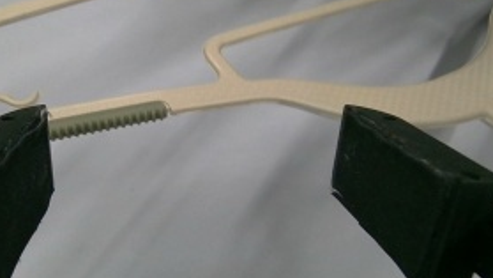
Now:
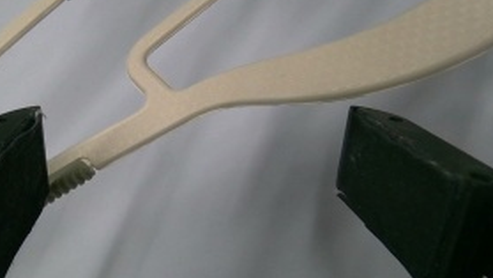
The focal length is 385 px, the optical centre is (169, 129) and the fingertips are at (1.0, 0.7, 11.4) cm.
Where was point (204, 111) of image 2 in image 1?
[266, 100]
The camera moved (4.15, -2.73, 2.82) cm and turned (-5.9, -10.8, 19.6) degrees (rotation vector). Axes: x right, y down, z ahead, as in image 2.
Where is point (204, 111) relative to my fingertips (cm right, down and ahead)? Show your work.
Match in image 1: (266, 100)
Lens distortion: small
Without the rotation = (266, 100) rotated by (5.9, 10.8, -19.6) degrees = (325, 10)
Shift in x = 325 − 204 = 121 px
Pixels from centre = 325 − 169 = 156 px
Depth = (focal length × move right − pixels from centre × move ahead) ÷ shift = (385 × 4.15 − 156 × 2.82) ÷ 121 = (1597.75 − 439.92) ÷ 121 = 1157.83 ÷ 121 = 9.6 cm
Right of the camera = (x − centre x) × depth ÷ focal length = (204 − 169) × 9.6 ÷ 385 = 0.9 cm
Down from the camera = (y − centre y) × depth ÷ focal length = (111 − 129) × 9.6 ÷ 385 = -0.4 cm
Offset = (right, down, depth) − fingertips = (0.9, -0.4, 9.6) − (1.0, 0.7, 11.4) = (-0.1, -1.1, -1.8) cm
Between the fingers? maybe
